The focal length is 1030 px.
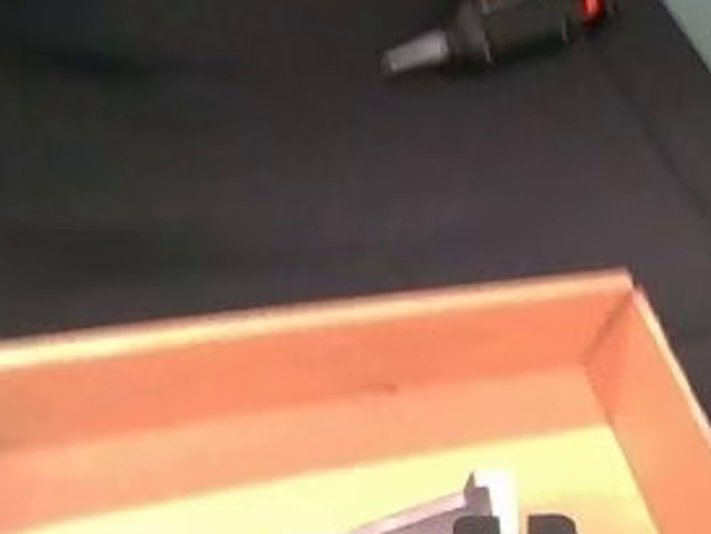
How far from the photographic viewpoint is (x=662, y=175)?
397mm

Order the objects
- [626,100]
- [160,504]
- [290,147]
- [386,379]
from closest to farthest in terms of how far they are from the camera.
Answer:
[160,504], [386,379], [290,147], [626,100]

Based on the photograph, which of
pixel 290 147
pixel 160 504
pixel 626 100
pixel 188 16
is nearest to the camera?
pixel 160 504

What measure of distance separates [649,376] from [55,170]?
0.195 meters

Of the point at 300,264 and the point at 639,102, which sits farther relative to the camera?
the point at 639,102

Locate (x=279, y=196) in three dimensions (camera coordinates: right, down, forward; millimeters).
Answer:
(-25, -24, 347)

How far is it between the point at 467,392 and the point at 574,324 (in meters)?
0.038

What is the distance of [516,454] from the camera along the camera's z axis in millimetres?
306

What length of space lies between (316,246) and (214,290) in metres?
0.038

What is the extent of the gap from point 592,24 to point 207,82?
17.8cm

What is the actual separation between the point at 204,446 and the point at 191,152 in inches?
4.27

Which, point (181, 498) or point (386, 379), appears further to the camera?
point (386, 379)

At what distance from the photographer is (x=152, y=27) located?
381 mm

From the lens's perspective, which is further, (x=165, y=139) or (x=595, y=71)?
(x=595, y=71)

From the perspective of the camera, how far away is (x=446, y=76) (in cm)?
40.2

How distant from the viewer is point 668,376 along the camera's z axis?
0.952ft

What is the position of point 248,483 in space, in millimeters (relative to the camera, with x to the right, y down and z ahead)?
(-28, 57, 283)

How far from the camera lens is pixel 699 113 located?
1.394ft

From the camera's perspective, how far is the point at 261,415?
0.295m

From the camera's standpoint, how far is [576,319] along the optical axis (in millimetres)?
309

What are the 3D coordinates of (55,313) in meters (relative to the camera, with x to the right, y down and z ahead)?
(-0.085, 0.013, 0.303)

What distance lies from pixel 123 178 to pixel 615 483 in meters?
0.181

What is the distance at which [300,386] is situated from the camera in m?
0.292
